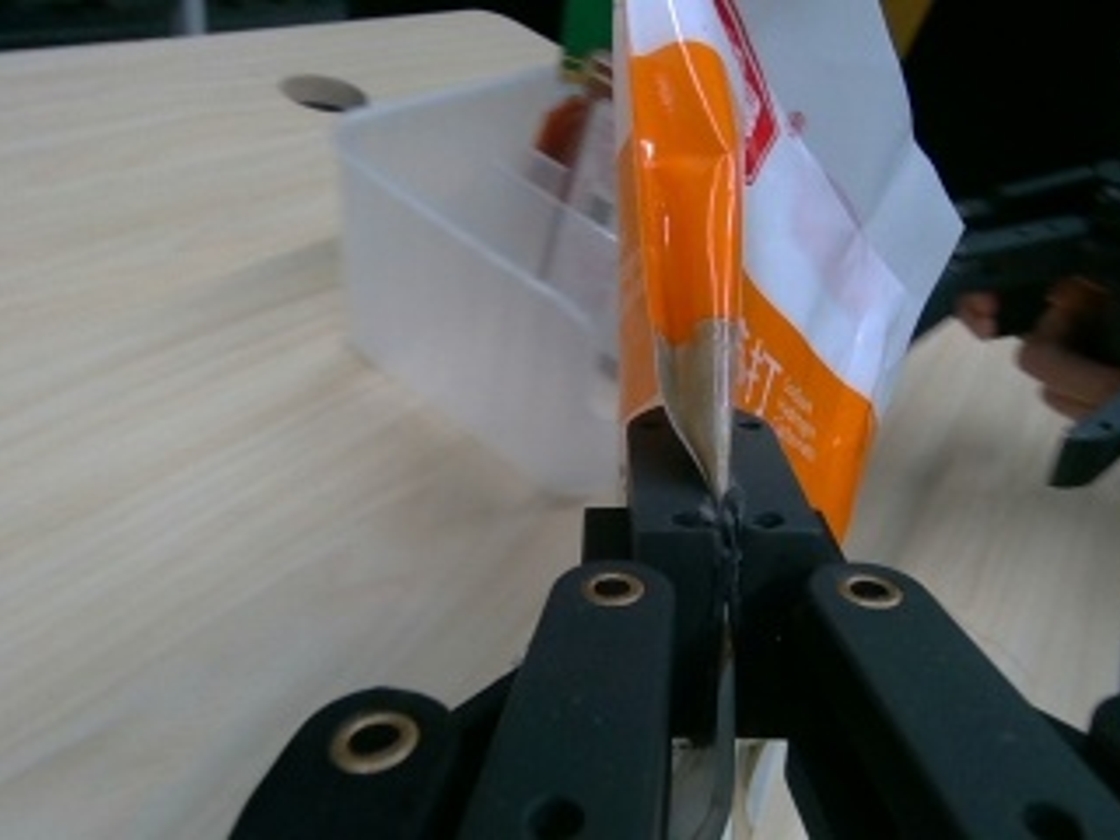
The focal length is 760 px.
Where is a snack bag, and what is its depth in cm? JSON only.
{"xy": [789, 215], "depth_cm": 14.6}
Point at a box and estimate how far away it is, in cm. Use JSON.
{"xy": [488, 330], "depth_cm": 25.1}
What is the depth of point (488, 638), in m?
0.240
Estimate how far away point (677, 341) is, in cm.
9.7
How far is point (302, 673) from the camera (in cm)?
21.5
